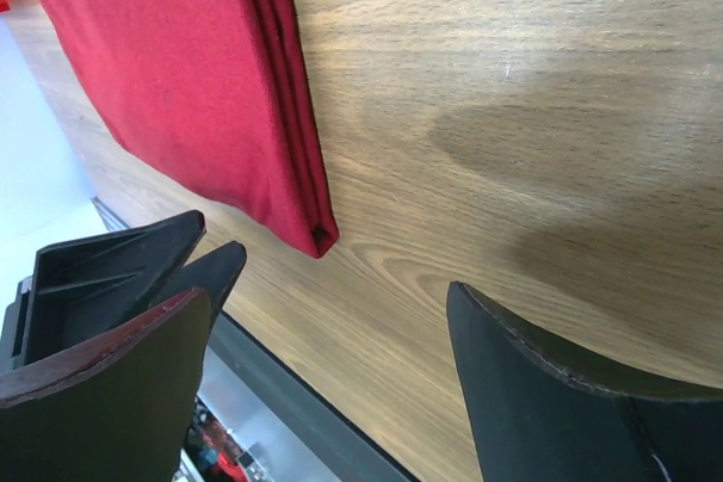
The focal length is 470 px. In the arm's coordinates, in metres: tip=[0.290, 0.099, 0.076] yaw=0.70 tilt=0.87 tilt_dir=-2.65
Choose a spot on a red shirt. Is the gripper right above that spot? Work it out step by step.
Red shirt: pixel (175, 76)
Going straight down, the gripper lands at: (433, 225)
Gap right in the picture ≈ -0.144 m
Gap up in the picture ≈ 0.020 m
Picture right, in the arm's axes = (cos(yaw), sin(yaw)) = (cos(0.70), sin(0.70)) = (0.765, 0.644)
Picture up, in the arm's axes = (-sin(yaw), cos(yaw)) = (-0.644, 0.765)
Move = gap right · picture right + gap up · picture up = -0.144 · (0.765, 0.644) + 0.020 · (-0.644, 0.765) = (-0.123, -0.077) m
New position = tip + move = (0.290, 0.099) + (-0.123, -0.077) = (0.167, 0.022) m
Length of the move = √((-0.123)² + (-0.077)²) = 0.145 m
Lined up (within 0.02 m)? 0.145 ≥ 0.02, so no
